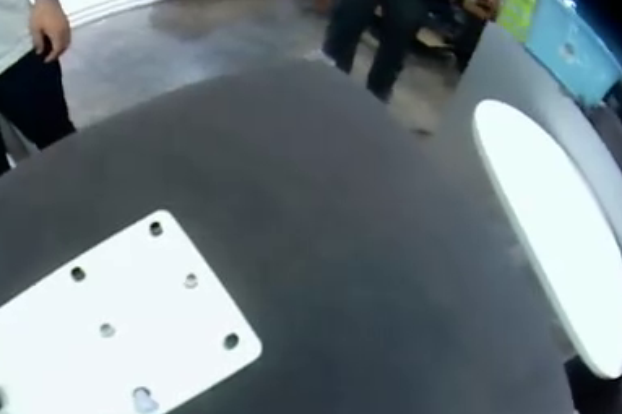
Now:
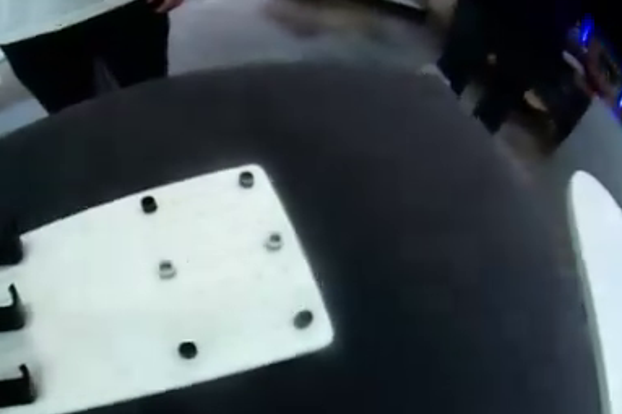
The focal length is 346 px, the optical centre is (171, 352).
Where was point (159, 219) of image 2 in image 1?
[89, 285]
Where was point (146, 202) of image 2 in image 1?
[75, 272]
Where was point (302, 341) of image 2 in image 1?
[236, 360]
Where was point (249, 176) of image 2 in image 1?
[157, 224]
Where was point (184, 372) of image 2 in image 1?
[144, 412]
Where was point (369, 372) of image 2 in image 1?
[302, 369]
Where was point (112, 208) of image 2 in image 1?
[47, 284]
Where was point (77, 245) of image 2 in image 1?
[26, 325]
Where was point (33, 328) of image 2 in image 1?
[10, 407]
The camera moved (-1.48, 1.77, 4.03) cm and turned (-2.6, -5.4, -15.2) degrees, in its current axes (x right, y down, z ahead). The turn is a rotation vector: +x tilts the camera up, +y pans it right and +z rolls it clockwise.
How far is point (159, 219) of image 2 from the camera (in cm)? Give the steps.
Match in image 1: (89, 285)
Lens distortion: too large to triangulate
Depth by eye ≈ 25.0 cm
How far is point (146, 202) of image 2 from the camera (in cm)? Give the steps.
Match in image 1: (75, 272)
Lens distortion: too large to triangulate
Depth by eye ≈ 24.7 cm
